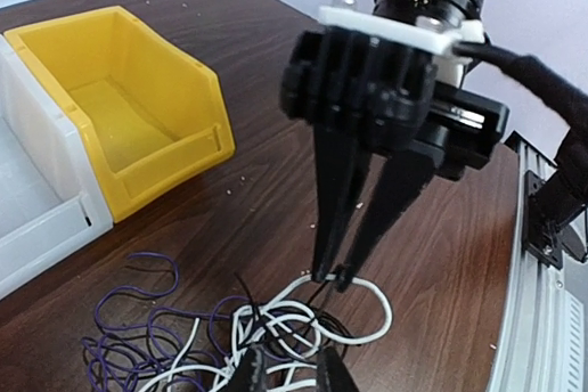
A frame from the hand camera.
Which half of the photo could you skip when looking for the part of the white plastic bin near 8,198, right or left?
right
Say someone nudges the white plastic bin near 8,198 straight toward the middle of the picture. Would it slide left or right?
right
